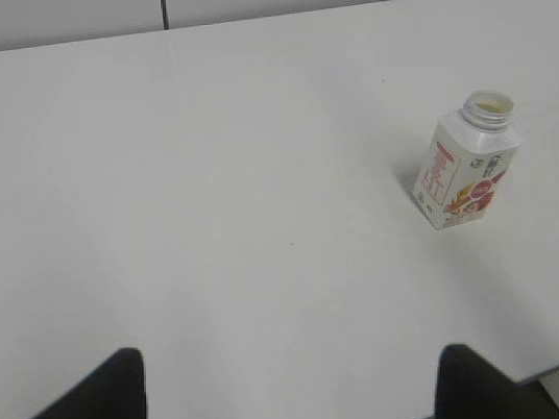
Question: the bottle how wide
Use inches. Return JSON.
Answer: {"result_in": 2.6}

Question: Estimate the actual length of the bottle. Use inches. Return JSON.
Answer: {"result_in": 5.1}

